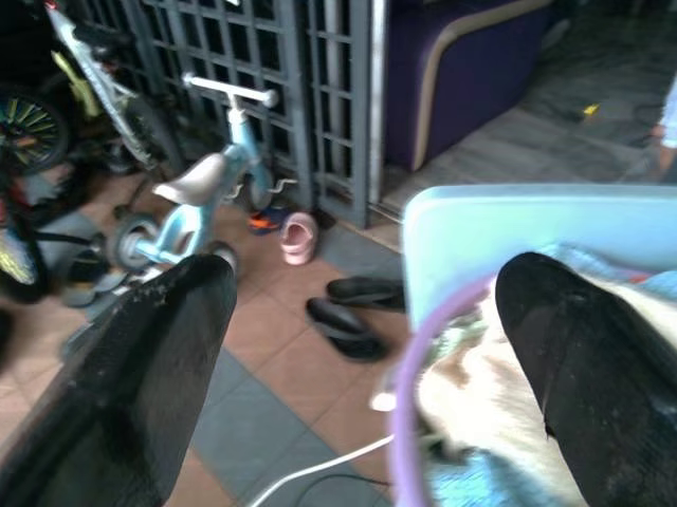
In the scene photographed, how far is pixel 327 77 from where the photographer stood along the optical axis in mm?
1132

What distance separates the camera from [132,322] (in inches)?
2.58

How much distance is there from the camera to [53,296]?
1.157 m

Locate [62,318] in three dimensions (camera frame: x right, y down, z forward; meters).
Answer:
(-0.726, 0.166, 1.100)

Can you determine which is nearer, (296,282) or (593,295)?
(593,295)

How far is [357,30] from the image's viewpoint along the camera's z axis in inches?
39.38

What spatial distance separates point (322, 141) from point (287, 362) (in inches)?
24.75

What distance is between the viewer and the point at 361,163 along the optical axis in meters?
1.155

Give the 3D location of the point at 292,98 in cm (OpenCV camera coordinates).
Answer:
(-13.7, -42.3, 115.9)

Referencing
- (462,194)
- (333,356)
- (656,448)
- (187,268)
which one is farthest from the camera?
(333,356)

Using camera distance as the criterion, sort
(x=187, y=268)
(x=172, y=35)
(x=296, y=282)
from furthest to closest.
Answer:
1. (x=172, y=35)
2. (x=296, y=282)
3. (x=187, y=268)

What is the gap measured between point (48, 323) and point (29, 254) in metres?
0.196

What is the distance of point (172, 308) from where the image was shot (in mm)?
70

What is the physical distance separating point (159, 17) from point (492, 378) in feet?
5.245

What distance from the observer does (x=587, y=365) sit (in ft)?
0.230

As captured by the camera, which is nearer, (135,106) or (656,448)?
(656,448)

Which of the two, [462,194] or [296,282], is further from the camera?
[296,282]

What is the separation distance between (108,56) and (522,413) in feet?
4.602

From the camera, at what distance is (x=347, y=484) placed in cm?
81.2

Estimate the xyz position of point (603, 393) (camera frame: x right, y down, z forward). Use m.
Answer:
(0.041, 0.022, 0.067)

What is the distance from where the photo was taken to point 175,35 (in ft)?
4.582

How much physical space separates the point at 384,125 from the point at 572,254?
3.019 feet
